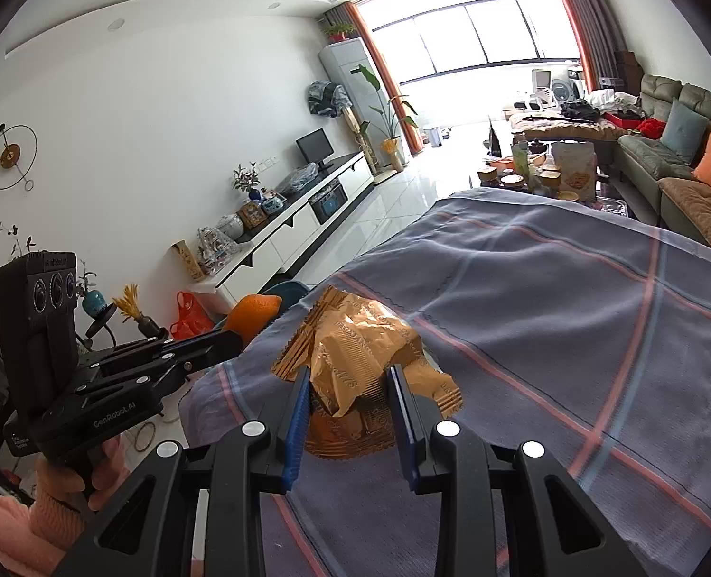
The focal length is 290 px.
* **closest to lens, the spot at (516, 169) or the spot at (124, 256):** the spot at (516, 169)
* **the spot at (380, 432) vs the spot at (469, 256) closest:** the spot at (380, 432)
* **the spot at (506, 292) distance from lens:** 206 mm
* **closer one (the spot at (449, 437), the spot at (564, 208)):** the spot at (449, 437)
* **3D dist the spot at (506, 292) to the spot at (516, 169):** 1017 mm
